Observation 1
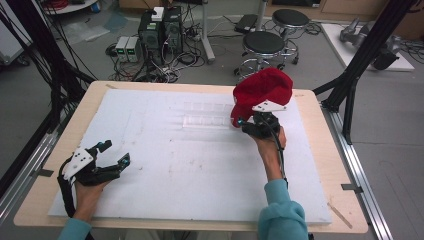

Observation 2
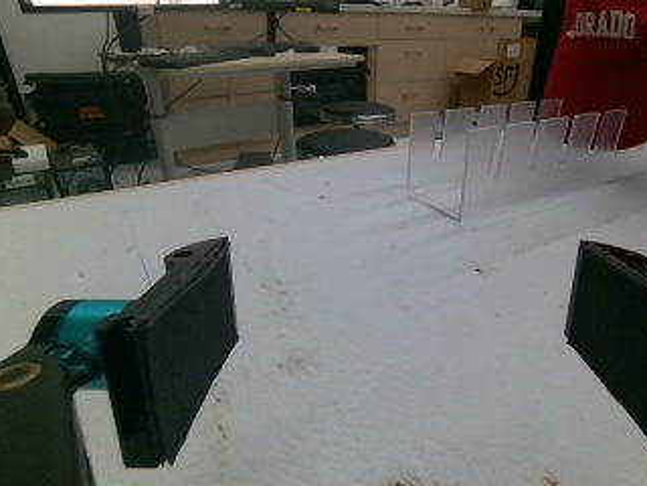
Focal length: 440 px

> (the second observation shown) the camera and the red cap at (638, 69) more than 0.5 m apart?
no
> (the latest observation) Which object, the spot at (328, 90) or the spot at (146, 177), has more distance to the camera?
The spot at (328, 90).
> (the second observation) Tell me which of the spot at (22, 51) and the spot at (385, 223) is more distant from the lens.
Looks like the spot at (22, 51).
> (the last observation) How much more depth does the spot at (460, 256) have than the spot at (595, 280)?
My estimate is 0.185 m.
